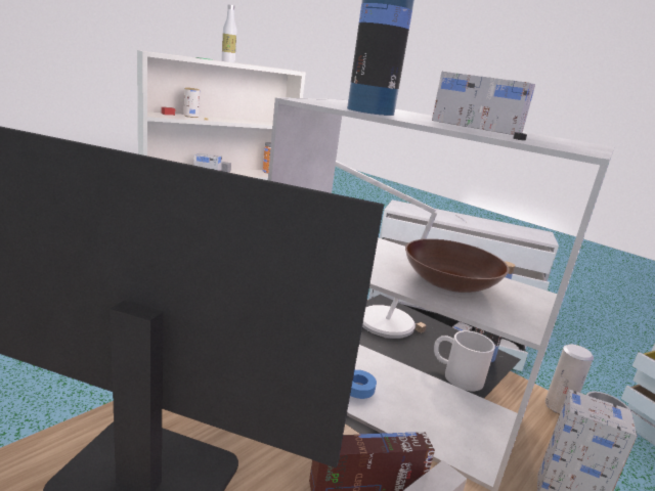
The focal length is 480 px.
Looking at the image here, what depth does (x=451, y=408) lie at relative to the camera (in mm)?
902

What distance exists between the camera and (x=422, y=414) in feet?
2.869

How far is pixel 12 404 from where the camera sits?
1762mm

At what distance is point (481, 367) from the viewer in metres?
0.956

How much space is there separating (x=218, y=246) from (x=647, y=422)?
2.233m

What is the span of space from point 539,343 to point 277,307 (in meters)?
0.374

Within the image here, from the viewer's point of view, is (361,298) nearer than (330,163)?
Yes

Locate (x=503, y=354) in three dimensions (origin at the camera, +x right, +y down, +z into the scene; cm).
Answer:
(41.3, 25.6, 112.5)

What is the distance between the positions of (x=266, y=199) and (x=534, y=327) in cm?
44.9

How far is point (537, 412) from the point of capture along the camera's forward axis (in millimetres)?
937

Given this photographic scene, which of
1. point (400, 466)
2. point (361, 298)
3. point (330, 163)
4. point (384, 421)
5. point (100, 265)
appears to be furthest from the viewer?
point (330, 163)

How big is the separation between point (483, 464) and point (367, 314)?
473 millimetres

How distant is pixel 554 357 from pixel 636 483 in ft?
2.768

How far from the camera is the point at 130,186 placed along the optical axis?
0.533 meters

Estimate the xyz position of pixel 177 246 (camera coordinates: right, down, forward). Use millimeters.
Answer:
(-169, 1, 539)

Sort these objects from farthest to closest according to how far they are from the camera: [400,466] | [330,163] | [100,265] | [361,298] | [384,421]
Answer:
[330,163] → [384,421] → [400,466] → [100,265] → [361,298]

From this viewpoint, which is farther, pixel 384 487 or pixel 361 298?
pixel 384 487

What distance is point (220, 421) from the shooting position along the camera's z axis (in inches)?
23.69

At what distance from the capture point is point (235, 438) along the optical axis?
0.773 m

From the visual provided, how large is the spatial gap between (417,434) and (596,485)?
26.2 cm

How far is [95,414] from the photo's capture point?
781 mm

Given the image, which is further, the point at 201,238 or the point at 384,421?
the point at 384,421

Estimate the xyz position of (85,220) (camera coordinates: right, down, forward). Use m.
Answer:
(-0.286, -0.030, 0.566)
